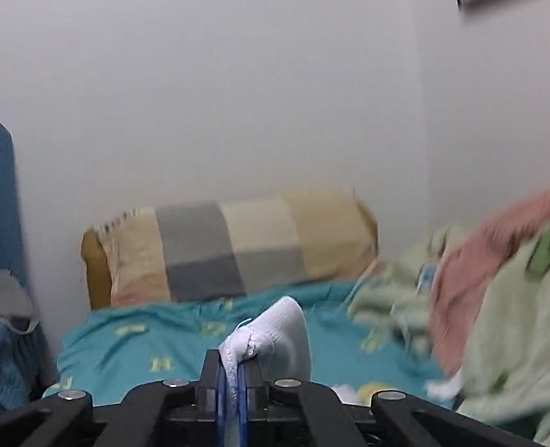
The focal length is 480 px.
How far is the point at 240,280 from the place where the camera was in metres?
1.106

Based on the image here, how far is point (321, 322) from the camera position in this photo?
93.2cm

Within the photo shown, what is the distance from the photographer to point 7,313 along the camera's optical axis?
3.281ft

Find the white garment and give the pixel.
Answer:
(278, 333)

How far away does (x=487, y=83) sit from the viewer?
1232mm

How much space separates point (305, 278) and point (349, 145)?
1.856 ft

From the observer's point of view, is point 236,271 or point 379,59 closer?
point 236,271

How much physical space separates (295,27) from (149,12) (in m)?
0.465

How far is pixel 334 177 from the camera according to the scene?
5.006ft

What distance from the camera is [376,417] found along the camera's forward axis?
93 mm

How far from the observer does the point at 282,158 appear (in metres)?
1.479

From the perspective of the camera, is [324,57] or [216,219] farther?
[324,57]

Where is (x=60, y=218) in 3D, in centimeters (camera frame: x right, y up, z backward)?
(-64.4, 2.1, -133.5)

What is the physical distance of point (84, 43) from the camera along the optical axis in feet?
4.275

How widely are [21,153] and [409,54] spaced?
1.326m

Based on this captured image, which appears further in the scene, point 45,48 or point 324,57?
point 324,57

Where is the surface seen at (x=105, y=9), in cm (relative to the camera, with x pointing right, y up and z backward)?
(-50.9, 67.4, -130.6)

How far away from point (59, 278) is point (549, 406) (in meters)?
1.326
